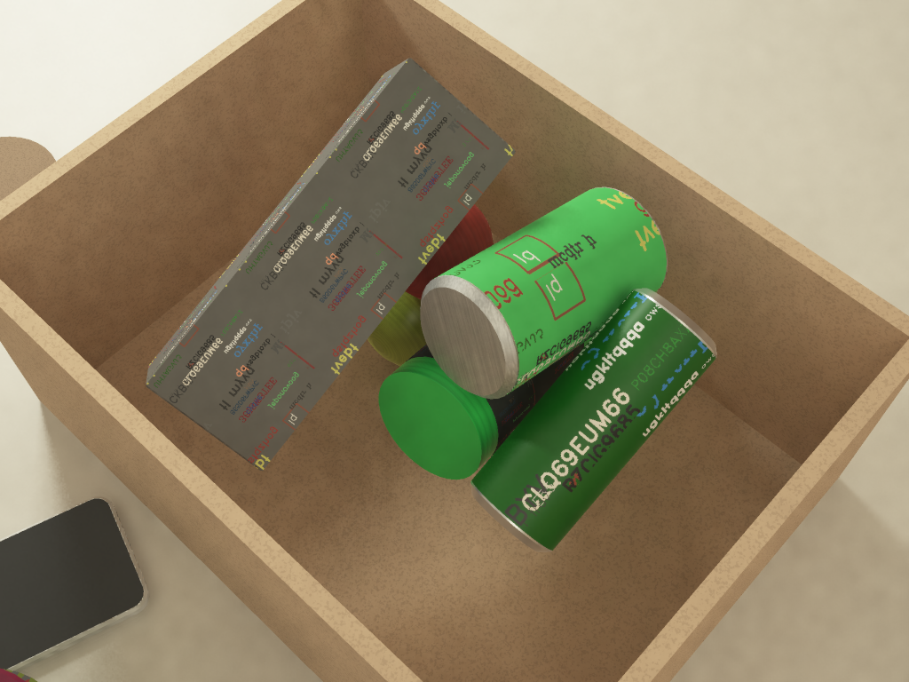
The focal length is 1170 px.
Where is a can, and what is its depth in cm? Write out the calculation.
Pixel: (593, 419)
Opposite edges: (502, 526), (683, 313)
Size in pixels = sqrt((683 - 502)^2 + (526 - 313)^2) = 280 px
Physical size: about 13.3 cm
Distance from the camera = focal length * physical size / size in pixels = 1170 * 13.3 / 280 = 55.6 cm
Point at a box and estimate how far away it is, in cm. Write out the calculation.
Pixel: (328, 264)
Opposite edges: (199, 425), (459, 100)
Size in pixels = sqrt((459 - 199)^2 + (425 - 100)^2) = 416 px
Physical size: about 20.3 cm
Distance from the camera = focal length * physical size / size in pixels = 1170 * 20.3 / 416 = 57.1 cm
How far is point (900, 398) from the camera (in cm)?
74.0
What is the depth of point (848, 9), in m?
0.912
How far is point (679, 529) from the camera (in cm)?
69.2
